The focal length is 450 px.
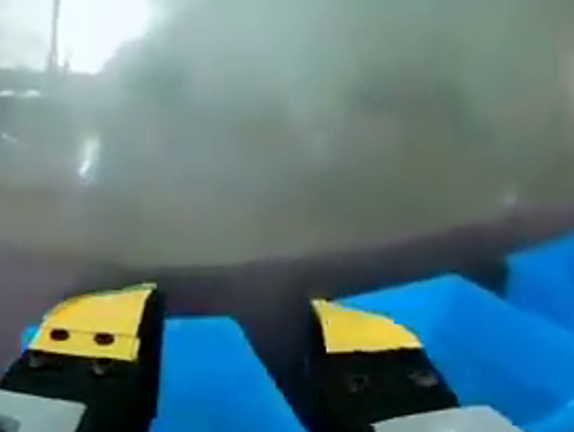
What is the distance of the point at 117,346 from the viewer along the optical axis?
0.086 m

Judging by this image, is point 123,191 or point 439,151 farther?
point 439,151

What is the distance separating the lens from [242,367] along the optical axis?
23.1 centimetres

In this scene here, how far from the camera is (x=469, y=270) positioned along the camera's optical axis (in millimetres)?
467

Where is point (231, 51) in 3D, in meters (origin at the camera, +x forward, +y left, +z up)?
(0.423, 0.054, 0.162)

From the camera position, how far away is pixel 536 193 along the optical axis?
0.666 meters

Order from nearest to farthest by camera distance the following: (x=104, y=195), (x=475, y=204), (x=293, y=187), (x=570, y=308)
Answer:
(x=570, y=308) → (x=104, y=195) → (x=293, y=187) → (x=475, y=204)

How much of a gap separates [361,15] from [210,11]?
17.1 cm

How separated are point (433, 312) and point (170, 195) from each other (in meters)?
0.279

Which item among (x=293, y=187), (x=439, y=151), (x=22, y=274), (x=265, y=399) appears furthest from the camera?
(x=439, y=151)

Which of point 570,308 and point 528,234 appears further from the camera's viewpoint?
point 528,234

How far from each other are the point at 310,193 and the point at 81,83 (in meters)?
0.270

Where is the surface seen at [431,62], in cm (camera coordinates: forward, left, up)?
(51.0, -18.1, 17.9)

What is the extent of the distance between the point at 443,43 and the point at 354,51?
13.2 centimetres

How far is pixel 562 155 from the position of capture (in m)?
0.670

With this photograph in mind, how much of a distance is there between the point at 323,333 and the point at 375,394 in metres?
0.024

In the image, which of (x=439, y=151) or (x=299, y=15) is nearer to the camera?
(x=299, y=15)

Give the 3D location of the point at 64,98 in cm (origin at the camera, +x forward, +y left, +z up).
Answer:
(38.1, 21.2, 10.5)

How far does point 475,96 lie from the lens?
1.813 ft

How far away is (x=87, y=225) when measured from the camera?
1.410ft

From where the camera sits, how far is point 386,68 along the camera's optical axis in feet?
1.609

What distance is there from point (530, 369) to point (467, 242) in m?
0.328

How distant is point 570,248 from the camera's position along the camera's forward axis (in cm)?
37.4
